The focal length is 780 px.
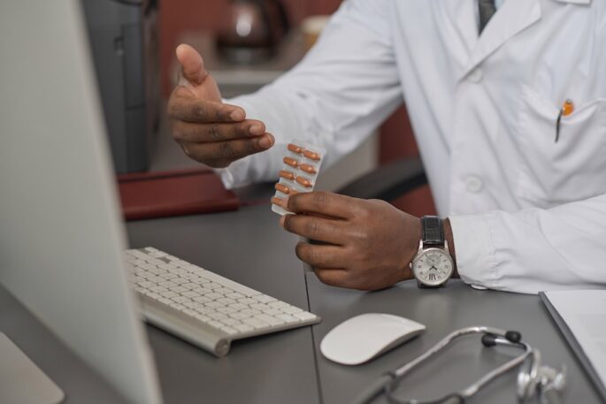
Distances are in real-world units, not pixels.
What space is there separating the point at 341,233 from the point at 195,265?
0.20 meters

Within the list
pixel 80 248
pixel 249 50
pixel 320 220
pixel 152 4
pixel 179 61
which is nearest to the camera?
pixel 80 248

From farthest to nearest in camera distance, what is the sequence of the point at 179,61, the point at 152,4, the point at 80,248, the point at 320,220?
the point at 152,4 > the point at 179,61 > the point at 320,220 > the point at 80,248

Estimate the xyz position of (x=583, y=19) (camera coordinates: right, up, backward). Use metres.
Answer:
(0.44, 0.29, -1.24)

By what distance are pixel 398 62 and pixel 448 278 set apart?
2.26ft

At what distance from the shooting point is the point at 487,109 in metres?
1.35

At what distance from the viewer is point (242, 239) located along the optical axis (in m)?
1.17

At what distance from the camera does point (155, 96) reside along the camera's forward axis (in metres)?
1.78

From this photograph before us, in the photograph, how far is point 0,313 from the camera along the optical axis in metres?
0.92

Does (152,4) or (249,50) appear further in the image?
(249,50)

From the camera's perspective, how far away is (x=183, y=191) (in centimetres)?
131

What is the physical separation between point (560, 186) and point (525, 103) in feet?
0.50

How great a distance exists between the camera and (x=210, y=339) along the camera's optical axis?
0.81m

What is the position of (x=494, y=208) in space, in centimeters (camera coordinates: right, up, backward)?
(34, -1, -139)

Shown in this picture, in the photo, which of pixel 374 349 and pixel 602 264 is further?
pixel 602 264

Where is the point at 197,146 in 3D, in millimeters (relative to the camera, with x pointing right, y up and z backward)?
(-164, 87, -1219)

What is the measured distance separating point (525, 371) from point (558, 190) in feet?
2.00

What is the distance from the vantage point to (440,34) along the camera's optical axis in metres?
1.43

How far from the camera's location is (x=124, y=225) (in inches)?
47.9

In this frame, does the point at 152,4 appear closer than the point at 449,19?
No

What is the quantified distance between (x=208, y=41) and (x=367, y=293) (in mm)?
1796

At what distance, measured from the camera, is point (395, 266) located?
98cm

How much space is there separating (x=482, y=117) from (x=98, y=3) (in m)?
0.70
